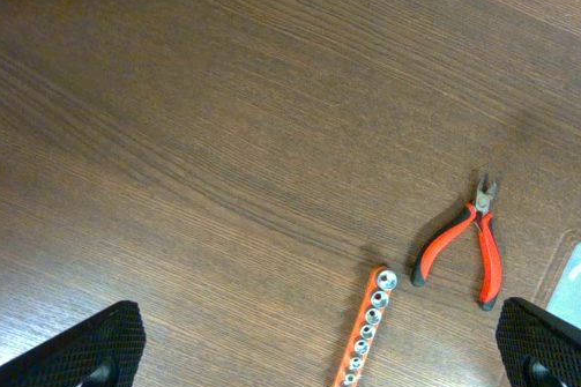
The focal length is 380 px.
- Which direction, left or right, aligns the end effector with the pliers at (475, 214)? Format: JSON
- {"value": "right"}
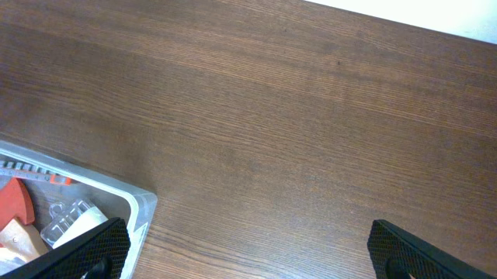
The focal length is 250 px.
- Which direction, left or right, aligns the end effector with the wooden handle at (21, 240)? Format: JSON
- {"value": "left"}
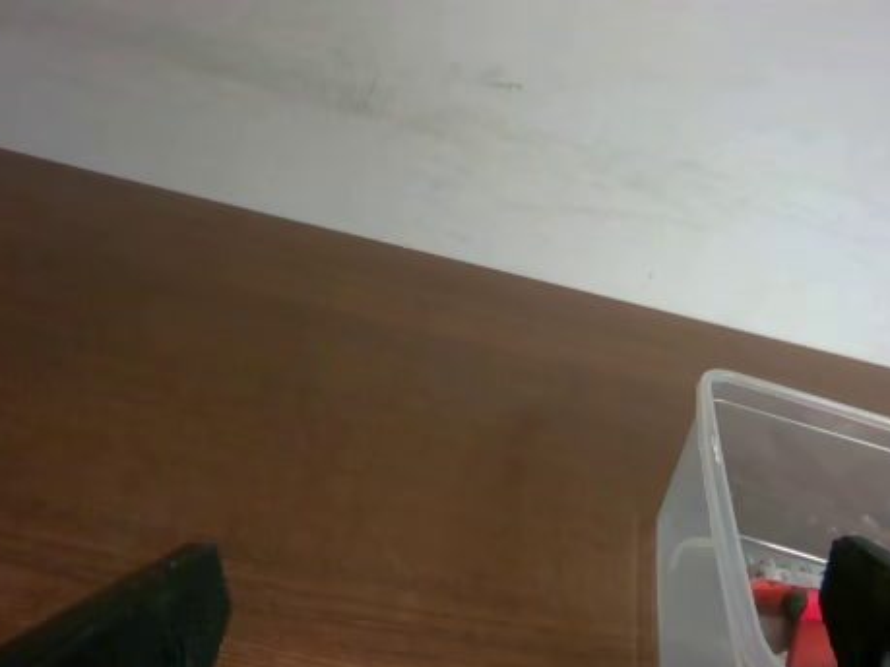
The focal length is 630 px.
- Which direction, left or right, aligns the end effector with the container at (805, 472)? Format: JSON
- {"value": "right"}
